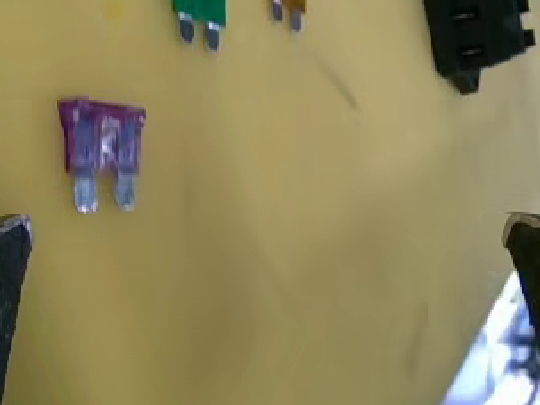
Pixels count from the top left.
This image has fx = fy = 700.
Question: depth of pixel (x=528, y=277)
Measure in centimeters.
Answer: 10.1 centimeters or so.

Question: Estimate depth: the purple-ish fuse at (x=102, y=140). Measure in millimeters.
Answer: The camera is 124 millimeters from the purple-ish fuse at (x=102, y=140).

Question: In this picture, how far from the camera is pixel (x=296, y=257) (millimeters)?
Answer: It's 181 millimeters away.

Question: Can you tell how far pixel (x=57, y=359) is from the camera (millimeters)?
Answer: 110 millimeters.

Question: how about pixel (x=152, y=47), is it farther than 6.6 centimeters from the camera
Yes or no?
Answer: yes

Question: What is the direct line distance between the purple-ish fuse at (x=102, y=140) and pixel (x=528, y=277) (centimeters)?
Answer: It's about 7.3 centimeters.

